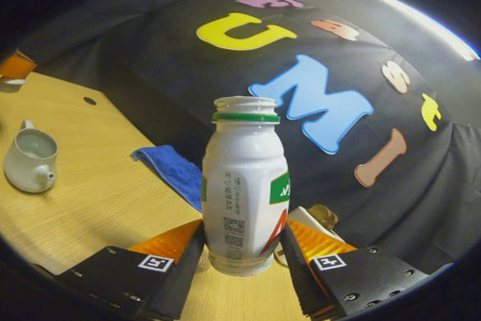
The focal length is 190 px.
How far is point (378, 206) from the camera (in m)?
0.524
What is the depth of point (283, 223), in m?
0.122
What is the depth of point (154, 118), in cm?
56.3
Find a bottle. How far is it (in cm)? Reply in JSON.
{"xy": [246, 186], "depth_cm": 9.7}
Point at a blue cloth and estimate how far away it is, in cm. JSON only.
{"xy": [178, 171], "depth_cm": 40.8}
